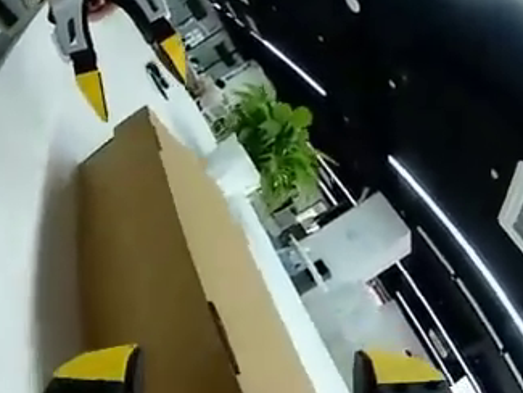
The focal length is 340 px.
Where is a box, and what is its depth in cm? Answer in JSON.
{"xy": [169, 277], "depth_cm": 18.3}
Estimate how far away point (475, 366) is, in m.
3.932
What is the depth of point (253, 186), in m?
0.958
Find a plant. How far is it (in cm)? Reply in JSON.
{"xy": [269, 128], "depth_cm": 85.9}
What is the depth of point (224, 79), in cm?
506.7
